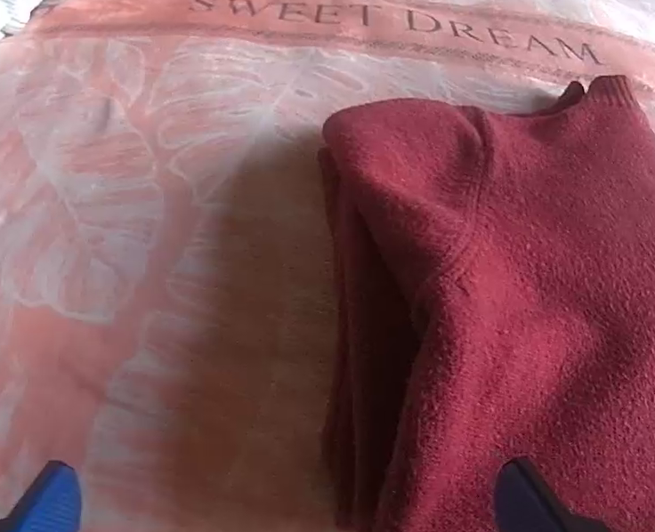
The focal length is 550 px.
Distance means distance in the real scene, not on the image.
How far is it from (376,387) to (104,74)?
38.0 cm

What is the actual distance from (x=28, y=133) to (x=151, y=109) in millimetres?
106

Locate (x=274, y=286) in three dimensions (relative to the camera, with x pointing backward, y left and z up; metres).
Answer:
(-0.310, 0.030, -0.011)

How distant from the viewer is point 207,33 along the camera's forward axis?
0.477 m

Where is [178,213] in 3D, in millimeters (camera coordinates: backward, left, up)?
(-339, 95, 34)

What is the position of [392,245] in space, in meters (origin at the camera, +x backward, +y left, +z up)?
(-0.249, -0.030, 0.010)

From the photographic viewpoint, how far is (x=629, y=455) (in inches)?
8.04

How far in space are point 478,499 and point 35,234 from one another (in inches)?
12.17

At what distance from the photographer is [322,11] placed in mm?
511

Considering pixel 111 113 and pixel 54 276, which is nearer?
pixel 54 276

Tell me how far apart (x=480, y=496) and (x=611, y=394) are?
0.082 metres

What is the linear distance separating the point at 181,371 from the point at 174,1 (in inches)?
16.92

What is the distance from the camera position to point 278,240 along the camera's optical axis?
1.079 ft

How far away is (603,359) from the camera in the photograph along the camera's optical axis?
0.766 ft

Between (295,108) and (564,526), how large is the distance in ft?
1.212

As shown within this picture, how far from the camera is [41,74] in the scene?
17.64 inches

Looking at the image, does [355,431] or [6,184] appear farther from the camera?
[6,184]

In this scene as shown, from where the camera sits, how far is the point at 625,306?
9.79 inches

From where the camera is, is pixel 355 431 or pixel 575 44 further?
pixel 575 44

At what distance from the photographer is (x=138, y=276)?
0.310m

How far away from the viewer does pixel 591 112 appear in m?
0.361

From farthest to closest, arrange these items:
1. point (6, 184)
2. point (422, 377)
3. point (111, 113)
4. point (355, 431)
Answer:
point (111, 113)
point (6, 184)
point (355, 431)
point (422, 377)

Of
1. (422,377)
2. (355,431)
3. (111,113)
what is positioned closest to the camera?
(422,377)
